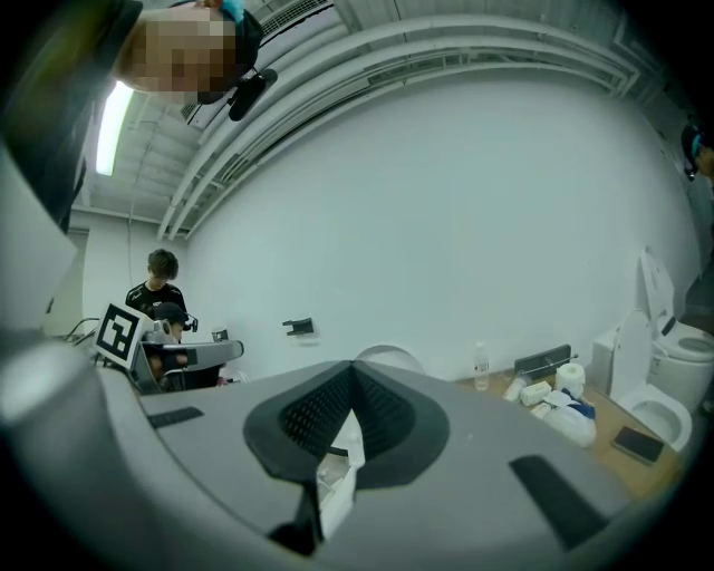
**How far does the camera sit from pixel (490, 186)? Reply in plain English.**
The image puts pixel (490, 186) at a depth of 654 mm.

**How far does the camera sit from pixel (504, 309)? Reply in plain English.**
The image puts pixel (504, 309) at a depth of 636 mm.

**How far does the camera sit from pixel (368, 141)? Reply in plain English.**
The image puts pixel (368, 141) at a depth of 887 mm.

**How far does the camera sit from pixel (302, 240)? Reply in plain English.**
The image puts pixel (302, 240) at a depth of 1046 mm.

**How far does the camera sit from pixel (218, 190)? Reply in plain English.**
The image puts pixel (218, 190) at a depth of 1480 mm.

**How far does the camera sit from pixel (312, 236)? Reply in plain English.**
The image puts pixel (312, 236) at a depth of 1017 mm.

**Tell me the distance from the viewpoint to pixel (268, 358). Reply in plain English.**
Pixel (268, 358) is at a depth of 1173 mm.

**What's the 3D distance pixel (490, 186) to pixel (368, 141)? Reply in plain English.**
The straight-line distance between pixel (490, 186) and pixel (368, 141) is 763 mm.

